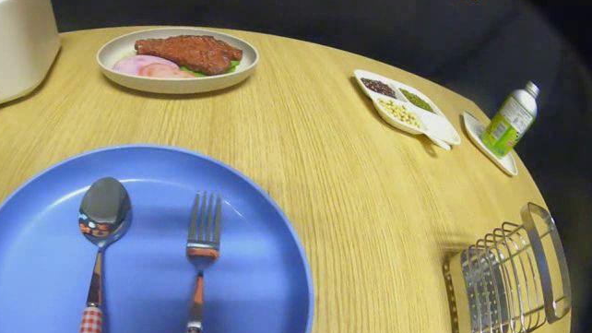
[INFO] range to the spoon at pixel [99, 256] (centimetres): 14
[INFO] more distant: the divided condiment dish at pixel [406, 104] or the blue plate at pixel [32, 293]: divided condiment dish
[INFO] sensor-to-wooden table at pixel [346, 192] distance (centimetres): 27
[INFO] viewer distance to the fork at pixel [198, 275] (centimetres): 16
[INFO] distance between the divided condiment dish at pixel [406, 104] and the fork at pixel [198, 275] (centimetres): 39
